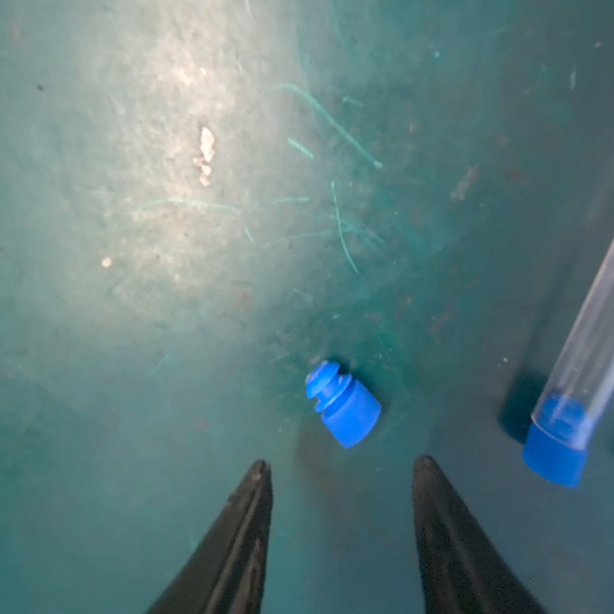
To line the hand up with the blue stopper at (349,410), how far left or right, and how far up or down? Roughly is fine. -> right 4 millimeters / up 9 millimeters
gripper to the tube at (550,442) move?? left right up down fwd back
Roughly is fine. -> right 64 millimeters / up 4 millimeters / forward 11 millimeters
From where this photo was taken, how far away is the blue stopper at (349,410)? Roughly is fine. -> 105 millimeters
